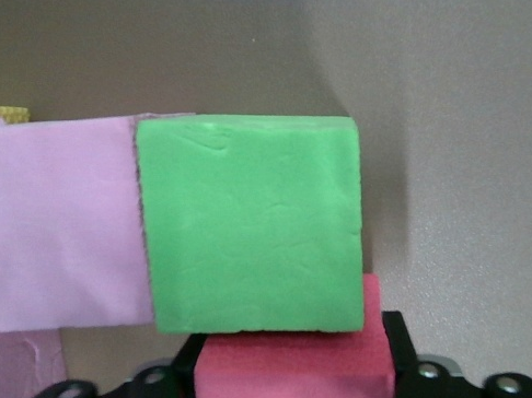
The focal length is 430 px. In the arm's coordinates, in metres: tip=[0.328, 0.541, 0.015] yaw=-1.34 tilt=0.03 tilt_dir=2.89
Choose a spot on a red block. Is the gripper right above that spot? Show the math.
Red block: pixel (290, 370)
Going straight down, the gripper lands at: (302, 328)
Error right in the image ≈ 0.000 m
Error up in the image ≈ 0.010 m, ignoring height (the point only appears below the landing spot because of the viewpoint)
Image right, in the arm's axes = (cos(yaw), sin(yaw)) = (cos(-1.34), sin(-1.34)) = (0.229, -0.973)
Image up, in the arm's axes = (-sin(yaw), cos(yaw)) = (0.973, 0.229)
Move = error right · image right + error up · image up = 0.000 · (0.229, -0.973) + 0.010 · (0.973, 0.229) = (0.010, 0.002) m
Target = tip + move = (0.328, 0.541) + (0.010, 0.002) = (0.338, 0.543) m
Length of the move = √(0.010² + 0.002²) = 0.010 m
Lined up (within 0.02 m)? 0.010 < 0.02, so yes
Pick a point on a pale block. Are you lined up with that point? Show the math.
Pale block: pixel (56, 226)
Going straight down, the gripper lands at: (302, 328)
Error right in the image ≈ -0.064 m
Error up in the image ≈ 0.053 m
Image right, in the arm's axes = (cos(yaw), sin(yaw)) = (cos(-1.34), sin(-1.34)) = (0.229, -0.973)
Image up, in the arm's axes = (-sin(yaw), cos(yaw)) = (0.973, 0.229)
Move = error right · image right + error up · image up = -0.064 · (0.229, -0.973) + 0.053 · (0.973, 0.229) = (0.037, 0.074) m
Target = tip + move = (0.328, 0.541) + (0.037, 0.074) = (0.365, 0.615) m
Length of the move = √(0.037² + 0.074²) = 0.083 m
Lined up (within 0.02 m)? 0.083 ≥ 0.02, so no
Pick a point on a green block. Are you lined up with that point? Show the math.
Green block: pixel (251, 222)
Going straight down, the gripper lands at: (302, 328)
Error right in the image ≈ -0.010 m
Error up in the image ≈ 0.054 m
Image right, in the arm's axes = (cos(yaw), sin(yaw)) = (cos(-1.34), sin(-1.34)) = (0.229, -0.973)
Image up, in the arm's axes = (-sin(yaw), cos(yaw)) = (0.973, 0.229)
Move = error right · image right + error up · image up = -0.010 · (0.229, -0.973) + 0.054 · (0.973, 0.229) = (0.050, 0.022) m
Target = tip + move = (0.328, 0.541) + (0.050, 0.022) = (0.378, 0.563) m
Length of the move = √(0.050² + 0.022²) = 0.055 m
Lined up (within 0.02 m)? 0.055 ≥ 0.02, so no
